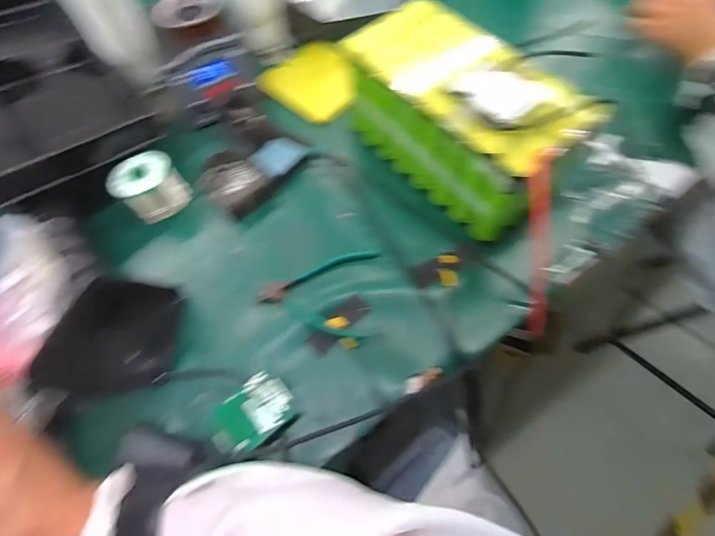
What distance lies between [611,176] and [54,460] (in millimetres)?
717

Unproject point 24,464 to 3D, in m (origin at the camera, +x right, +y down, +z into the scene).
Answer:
(-0.262, 0.153, 0.336)

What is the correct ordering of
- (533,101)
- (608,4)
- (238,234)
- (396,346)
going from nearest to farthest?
(533,101) → (396,346) → (238,234) → (608,4)

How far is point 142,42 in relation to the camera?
1.903 ft

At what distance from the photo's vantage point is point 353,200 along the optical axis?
0.582m

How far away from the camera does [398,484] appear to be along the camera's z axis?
589 millimetres

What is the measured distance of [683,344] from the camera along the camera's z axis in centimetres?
122.2

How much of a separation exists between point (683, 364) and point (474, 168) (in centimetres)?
116.2

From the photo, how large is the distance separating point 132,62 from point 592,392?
121.5 centimetres

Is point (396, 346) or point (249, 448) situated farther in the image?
point (396, 346)

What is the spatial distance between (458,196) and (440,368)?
0.200 meters

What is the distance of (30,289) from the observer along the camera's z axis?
0.411 meters

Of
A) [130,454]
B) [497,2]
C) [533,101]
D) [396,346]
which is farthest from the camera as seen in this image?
[497,2]

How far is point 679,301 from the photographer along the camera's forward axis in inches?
45.56

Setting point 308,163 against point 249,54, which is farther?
point 249,54

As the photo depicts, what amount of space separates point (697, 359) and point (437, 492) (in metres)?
1.012

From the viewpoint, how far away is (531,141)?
1.413 ft

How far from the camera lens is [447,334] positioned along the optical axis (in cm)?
49.6

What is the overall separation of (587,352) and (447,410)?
589 mm

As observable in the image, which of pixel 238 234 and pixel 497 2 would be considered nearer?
pixel 238 234

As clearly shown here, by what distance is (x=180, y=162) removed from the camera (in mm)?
623

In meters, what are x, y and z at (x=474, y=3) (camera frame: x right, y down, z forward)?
(0.253, -0.579, 0.903)

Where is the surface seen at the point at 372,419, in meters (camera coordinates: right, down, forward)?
(0.015, 0.159, 0.476)
